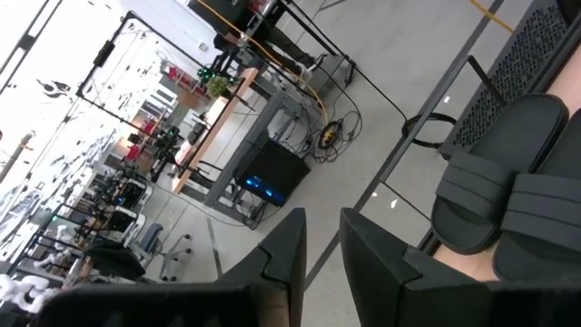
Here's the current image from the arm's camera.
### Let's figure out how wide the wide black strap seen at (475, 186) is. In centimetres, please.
~8.3 cm

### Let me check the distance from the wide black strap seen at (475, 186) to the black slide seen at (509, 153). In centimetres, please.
~7.0 cm

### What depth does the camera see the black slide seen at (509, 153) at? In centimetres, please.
~37.6 cm

